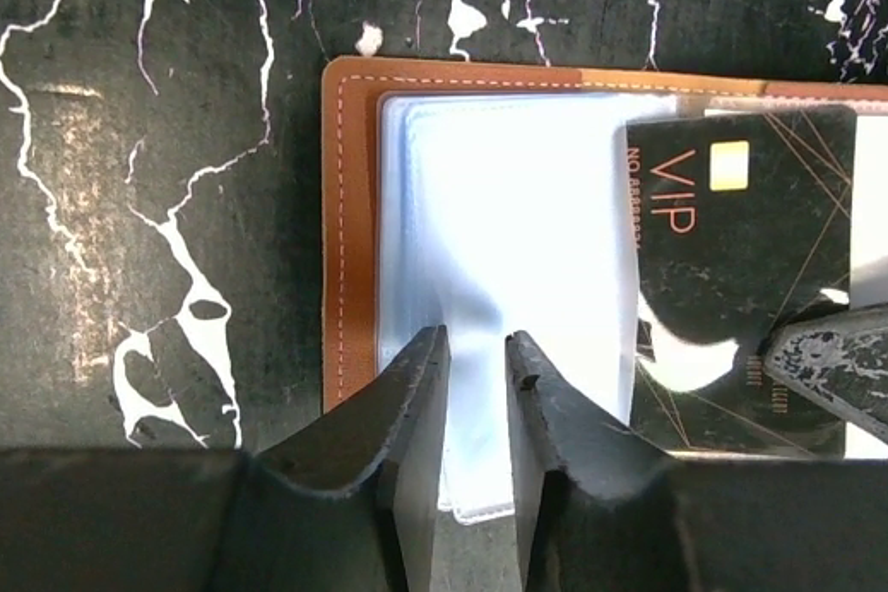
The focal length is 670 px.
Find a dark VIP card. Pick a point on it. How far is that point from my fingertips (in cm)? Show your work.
Where the fingertips would meet: pixel (472, 346), depth ~ 14.9 cm
Dark VIP card: pixel (743, 194), depth ~ 15.4 cm
Forward = object depth - fingertip depth = 15.4 - 14.9 = 0.5 cm
Right of the fingertips ~ 6.3 cm
Down from the fingertips ~ -3.4 cm
Total distance = sqrt(forward**2 + right**2 + down**2) = sqrt(0.5**2 + 6.3**2 + (-3.4)**2) = 7.2 cm
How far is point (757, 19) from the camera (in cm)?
16.2
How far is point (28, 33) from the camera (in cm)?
11.9
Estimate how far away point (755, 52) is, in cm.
16.4
